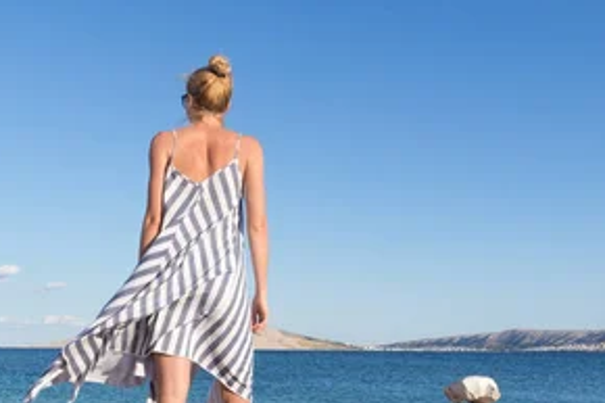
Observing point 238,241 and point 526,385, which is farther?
point 526,385

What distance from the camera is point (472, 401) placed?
272 inches

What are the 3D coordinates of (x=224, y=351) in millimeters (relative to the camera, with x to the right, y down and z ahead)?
(-495, 950, 5473)

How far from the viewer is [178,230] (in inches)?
217

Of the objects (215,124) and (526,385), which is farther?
(526,385)

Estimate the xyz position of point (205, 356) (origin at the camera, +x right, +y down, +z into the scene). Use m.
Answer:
(-0.62, 0.98, 5.48)

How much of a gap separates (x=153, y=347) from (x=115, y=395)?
1089 inches

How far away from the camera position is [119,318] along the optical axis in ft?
17.8

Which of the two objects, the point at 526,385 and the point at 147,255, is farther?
the point at 526,385

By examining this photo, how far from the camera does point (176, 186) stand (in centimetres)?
558

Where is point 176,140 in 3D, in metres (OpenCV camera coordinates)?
(-0.81, -0.39, 5.60)

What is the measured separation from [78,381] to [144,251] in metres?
0.94

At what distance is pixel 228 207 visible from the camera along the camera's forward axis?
221 inches

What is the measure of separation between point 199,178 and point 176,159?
191 millimetres

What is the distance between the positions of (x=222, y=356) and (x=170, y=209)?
0.99 meters

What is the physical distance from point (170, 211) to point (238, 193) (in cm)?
46

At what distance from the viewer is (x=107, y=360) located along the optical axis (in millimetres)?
5587

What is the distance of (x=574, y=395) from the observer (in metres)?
39.1

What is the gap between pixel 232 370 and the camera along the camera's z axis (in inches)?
215

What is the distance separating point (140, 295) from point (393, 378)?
50657 millimetres

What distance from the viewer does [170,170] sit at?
18.3 feet
